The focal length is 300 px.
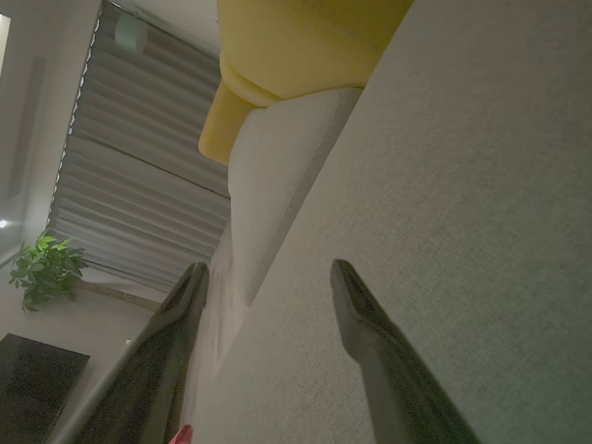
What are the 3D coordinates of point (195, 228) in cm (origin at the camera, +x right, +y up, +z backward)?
(-134.5, -8.5, -398.6)

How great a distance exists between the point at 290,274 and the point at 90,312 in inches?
145.61

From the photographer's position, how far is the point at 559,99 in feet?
0.555

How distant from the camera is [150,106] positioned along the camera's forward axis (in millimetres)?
3445

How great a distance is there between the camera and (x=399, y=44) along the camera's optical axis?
0.399 metres

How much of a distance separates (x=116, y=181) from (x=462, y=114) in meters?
4.104

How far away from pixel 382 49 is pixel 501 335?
0.540m

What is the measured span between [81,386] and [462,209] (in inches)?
128.15

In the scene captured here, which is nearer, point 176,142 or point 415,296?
point 415,296

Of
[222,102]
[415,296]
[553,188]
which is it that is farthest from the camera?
[222,102]

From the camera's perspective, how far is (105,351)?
9.171ft

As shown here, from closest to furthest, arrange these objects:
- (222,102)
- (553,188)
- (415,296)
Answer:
(553,188) < (415,296) < (222,102)

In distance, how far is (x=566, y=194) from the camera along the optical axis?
14.8 centimetres

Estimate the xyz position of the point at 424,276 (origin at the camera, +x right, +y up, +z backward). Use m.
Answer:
(0.079, -0.034, -0.195)

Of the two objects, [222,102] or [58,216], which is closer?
[222,102]

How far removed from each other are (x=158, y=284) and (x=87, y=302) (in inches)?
39.70

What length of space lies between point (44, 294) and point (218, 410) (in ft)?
11.877

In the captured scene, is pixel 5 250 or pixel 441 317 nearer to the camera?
pixel 441 317

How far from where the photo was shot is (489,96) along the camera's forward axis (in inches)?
8.34

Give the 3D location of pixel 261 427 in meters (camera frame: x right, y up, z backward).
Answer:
(-0.033, -0.202, -0.281)

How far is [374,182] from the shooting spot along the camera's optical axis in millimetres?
289

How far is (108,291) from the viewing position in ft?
10.865

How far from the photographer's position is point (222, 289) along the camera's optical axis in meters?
2.659
